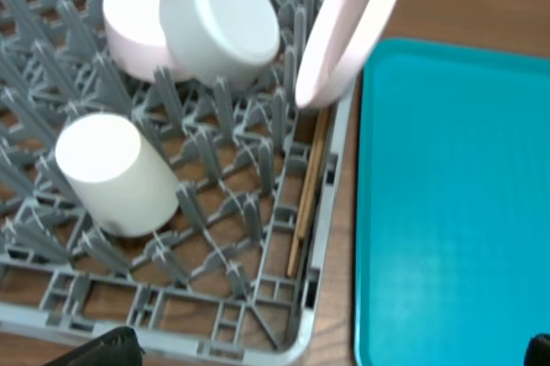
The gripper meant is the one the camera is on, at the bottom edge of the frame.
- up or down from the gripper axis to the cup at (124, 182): down
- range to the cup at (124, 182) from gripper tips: 0.246 m
